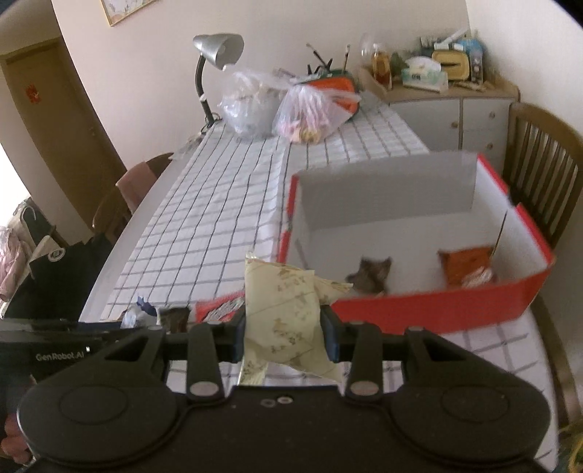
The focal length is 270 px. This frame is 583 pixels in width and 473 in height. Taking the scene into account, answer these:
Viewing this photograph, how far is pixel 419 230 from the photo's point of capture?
0.370 metres

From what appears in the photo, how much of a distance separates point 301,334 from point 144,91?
1.312 metres

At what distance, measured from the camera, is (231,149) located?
798 millimetres

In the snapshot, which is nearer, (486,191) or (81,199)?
(486,191)

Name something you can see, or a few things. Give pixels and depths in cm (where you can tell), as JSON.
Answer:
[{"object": "brown door", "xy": [55, 120]}, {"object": "long table", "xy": [219, 204], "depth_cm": 57.7}, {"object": "wooden chair", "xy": [543, 160]}, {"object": "grey lamp", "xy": [217, 47], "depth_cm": 65.0}, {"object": "cabinet", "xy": [455, 114], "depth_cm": 73.0}, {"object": "cream crinkled pouch", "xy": [284, 313], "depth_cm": 12.3}]

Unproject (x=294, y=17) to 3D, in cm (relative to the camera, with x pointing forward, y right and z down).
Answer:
(78.2, 3.3, -90.3)

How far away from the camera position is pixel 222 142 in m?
0.875

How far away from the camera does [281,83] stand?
59.5 centimetres

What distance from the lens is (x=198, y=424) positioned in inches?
1.75

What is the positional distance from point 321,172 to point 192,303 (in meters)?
0.271

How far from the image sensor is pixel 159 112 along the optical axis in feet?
3.438

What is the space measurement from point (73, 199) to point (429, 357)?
98.84 inches

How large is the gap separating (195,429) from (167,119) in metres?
1.321

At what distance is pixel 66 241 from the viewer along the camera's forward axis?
162.3cm

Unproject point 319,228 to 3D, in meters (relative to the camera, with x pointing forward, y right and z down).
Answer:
(0.428, 0.053, -0.030)

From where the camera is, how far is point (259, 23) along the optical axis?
0.799 metres

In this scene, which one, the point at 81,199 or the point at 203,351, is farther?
the point at 81,199

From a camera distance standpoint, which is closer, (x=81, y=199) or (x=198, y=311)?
(x=198, y=311)
